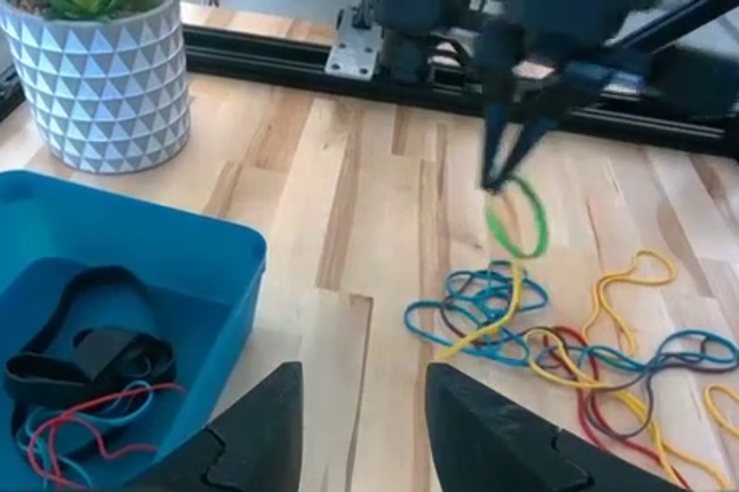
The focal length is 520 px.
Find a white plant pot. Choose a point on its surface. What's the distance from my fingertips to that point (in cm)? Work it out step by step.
Where the fingertips would meet: pixel (367, 385), depth ≈ 11.0 cm
White plant pot: pixel (102, 69), depth ≈ 37.0 cm
Ahead = object depth - fingertip depth = 37.0 - 11.0 = 26.0 cm
Right of the fingertips ≈ -16.6 cm
Down from the fingertips ≈ -18.0 cm
Distance = sqrt(ahead^2 + right^2 + down^2) = sqrt(26.0^2 + (-16.6)^2 + (-18.0)^2) = 35.7 cm
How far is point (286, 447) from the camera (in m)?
0.080
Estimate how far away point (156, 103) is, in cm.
41.1
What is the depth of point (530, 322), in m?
0.369
